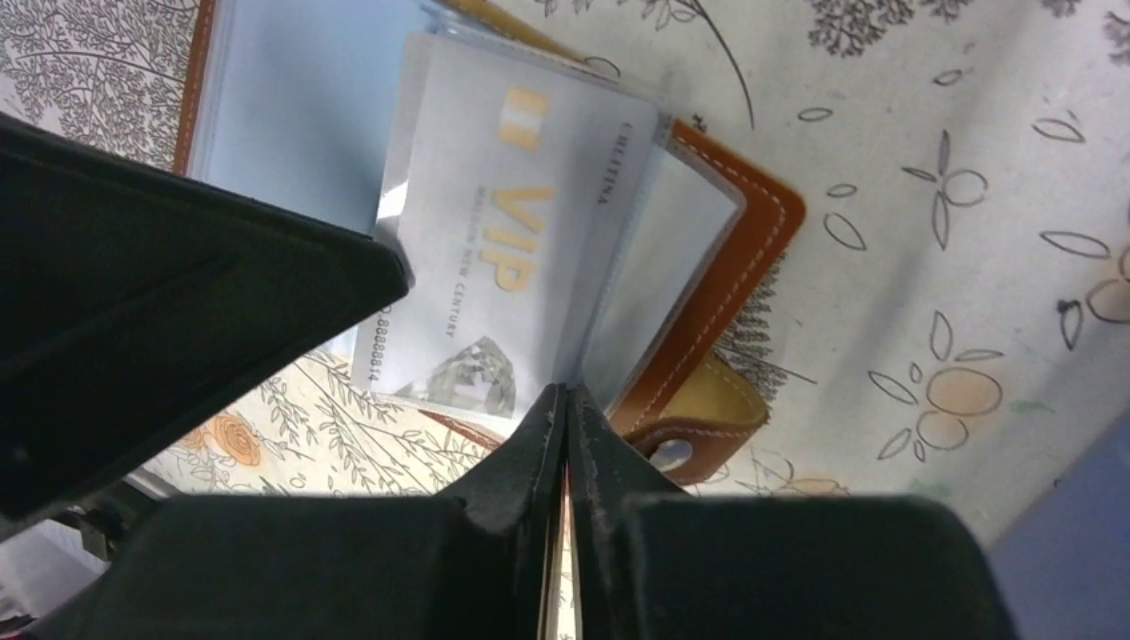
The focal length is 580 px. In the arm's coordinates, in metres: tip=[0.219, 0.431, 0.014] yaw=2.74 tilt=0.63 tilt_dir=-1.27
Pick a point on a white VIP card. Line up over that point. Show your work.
White VIP card: at (531, 139)
Going straight down, the gripper lands at: (580, 383)
Error right in the picture ≈ -0.009 m
Error up in the picture ≈ 0.064 m
Picture right, in the arm's axes = (cos(yaw), sin(yaw)) = (cos(2.74), sin(2.74)) = (-0.920, 0.391)
Picture up, in the arm's axes = (-sin(yaw), cos(yaw)) = (-0.391, -0.920)
Move = error right * picture right + error up * picture up = -0.009 * (-0.920, 0.391) + 0.064 * (-0.391, -0.920) = (-0.017, -0.062) m
Target = tip + move = (0.219, 0.431) + (-0.017, -0.062) = (0.202, 0.369) m
Distance to move = sqrt((-0.017)^2 + (-0.062)^2) = 0.064 m
Lined up to begin with (within 0.02 m)? 0.064 >= 0.02, so no
